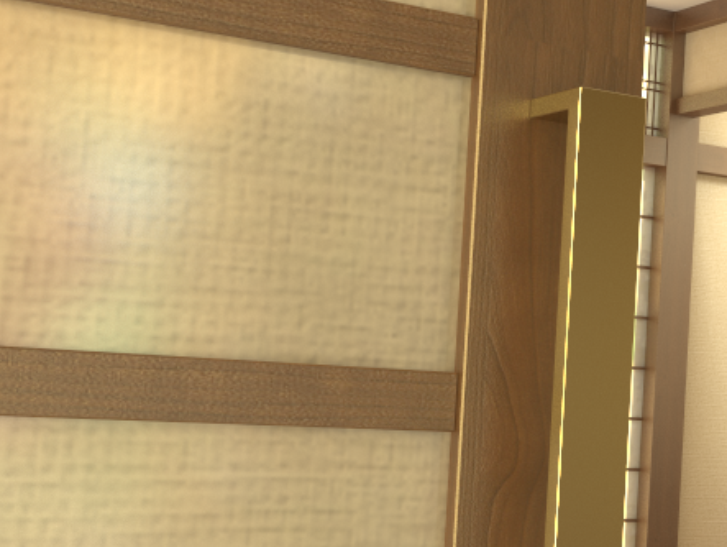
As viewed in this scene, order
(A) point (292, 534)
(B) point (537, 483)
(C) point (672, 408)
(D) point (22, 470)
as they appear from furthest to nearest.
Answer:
(C) point (672, 408), (B) point (537, 483), (A) point (292, 534), (D) point (22, 470)

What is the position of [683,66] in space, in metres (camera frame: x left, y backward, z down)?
(-1.59, -7.16, -1.03)

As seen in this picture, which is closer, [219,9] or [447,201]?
[219,9]

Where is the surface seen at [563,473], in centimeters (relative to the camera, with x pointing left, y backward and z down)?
(-10, -69, 10)

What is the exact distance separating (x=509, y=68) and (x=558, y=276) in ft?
0.36

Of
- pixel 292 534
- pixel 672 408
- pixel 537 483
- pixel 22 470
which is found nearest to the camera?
pixel 22 470

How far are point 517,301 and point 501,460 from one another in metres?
0.08

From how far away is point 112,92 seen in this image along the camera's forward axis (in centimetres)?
67

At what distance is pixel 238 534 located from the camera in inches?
26.9

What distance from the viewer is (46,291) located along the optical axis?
650 mm

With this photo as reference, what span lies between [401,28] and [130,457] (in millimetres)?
246

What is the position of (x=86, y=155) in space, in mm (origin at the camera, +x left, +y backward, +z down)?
(123, -660, -52)

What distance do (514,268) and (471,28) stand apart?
0.40 feet

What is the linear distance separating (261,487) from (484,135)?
0.21 m

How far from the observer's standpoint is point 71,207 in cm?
66

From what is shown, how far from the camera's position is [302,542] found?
697 millimetres

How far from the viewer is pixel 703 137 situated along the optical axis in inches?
287

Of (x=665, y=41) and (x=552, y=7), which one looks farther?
(x=665, y=41)

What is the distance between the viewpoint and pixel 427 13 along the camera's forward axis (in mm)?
730

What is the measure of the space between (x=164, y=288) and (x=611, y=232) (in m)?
0.22

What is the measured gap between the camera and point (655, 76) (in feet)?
23.6

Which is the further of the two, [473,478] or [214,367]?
[473,478]

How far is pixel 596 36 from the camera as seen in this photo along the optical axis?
0.77 metres
